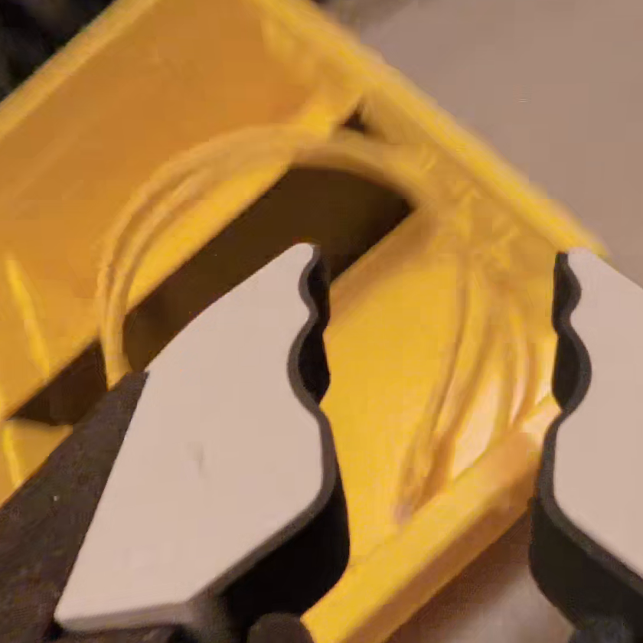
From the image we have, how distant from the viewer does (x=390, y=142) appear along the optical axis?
26.4 centimetres

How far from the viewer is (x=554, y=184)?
0.275m

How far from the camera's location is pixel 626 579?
2.37 inches

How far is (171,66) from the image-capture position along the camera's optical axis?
1.156 ft

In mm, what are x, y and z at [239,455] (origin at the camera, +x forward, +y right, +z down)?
(82, -9, 17)

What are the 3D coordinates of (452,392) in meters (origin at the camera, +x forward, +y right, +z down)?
(0.262, 0.060, 0.030)

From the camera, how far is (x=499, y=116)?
1.013 feet

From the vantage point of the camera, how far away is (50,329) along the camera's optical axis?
373mm

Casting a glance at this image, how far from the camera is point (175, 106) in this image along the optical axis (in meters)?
0.368

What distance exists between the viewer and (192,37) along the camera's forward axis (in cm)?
34.5

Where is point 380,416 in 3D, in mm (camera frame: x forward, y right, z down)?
(277, 30, 42)

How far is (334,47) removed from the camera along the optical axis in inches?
9.82
